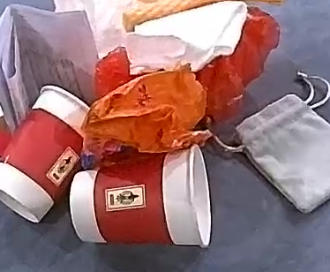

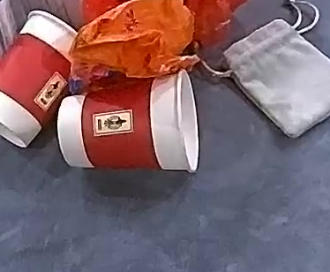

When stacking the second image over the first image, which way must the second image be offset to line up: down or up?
Down
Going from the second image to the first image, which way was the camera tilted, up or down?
Up
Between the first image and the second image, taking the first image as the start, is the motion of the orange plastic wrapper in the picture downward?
No
